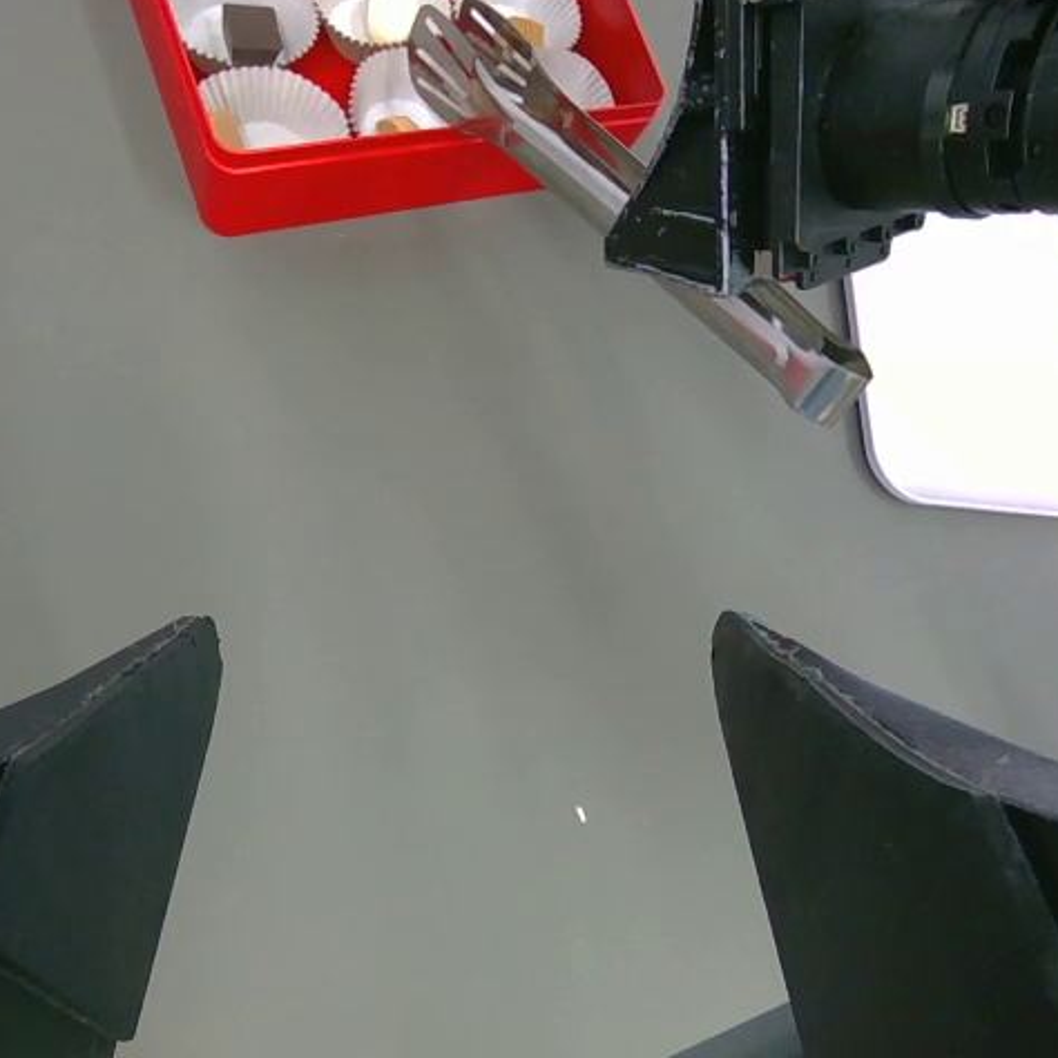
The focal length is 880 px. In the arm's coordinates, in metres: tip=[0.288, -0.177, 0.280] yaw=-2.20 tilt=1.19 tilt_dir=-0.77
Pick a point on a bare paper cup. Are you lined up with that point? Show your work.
Bare paper cup: at (260, 108)
Spot straight below the gripper: (282, 731)
Error right in the image: about -0.033 m
Error up in the image: about 0.305 m
Image right, in the arm's axes = (cos(yaw), sin(yaw)) = (cos(-2.20), sin(-2.20)) = (-0.589, -0.808)
Image up, in the arm's axes = (-sin(yaw), cos(yaw)) = (0.808, -0.589)
Move = error right * image right + error up * image up = -0.033 * (-0.589, -0.808) + 0.305 * (0.808, -0.589) = (0.266, -0.153) m
New position = tip + move = (0.288, -0.177) + (0.266, -0.153) = (0.554, -0.330) m
Distance to move = sqrt(0.266^2 + (-0.153)^2) = 0.307 m
Lined up (within 0.02 m)? 0.307 >= 0.02, so no
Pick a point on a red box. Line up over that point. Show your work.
Red box: at (344, 177)
Spot straight below the gripper: (282, 731)
Error right in the image: about 0.009 m
Error up in the image: about 0.256 m
Image right, in the arm's axes = (cos(yaw), sin(yaw)) = (cos(-2.20), sin(-2.20)) = (-0.589, -0.808)
Image up, in the arm's axes = (-sin(yaw), cos(yaw)) = (0.808, -0.589)
Move = error right * image right + error up * image up = 0.009 * (-0.589, -0.808) + 0.256 * (0.808, -0.589) = (0.202, -0.158) m
New position = tip + move = (0.288, -0.177) + (0.202, -0.158) = (0.490, -0.335) m
Distance to move = sqrt(0.202^2 + (-0.158)^2) = 0.256 m
Lined up to begin with (within 0.02 m)? 0.256 >= 0.02, so no
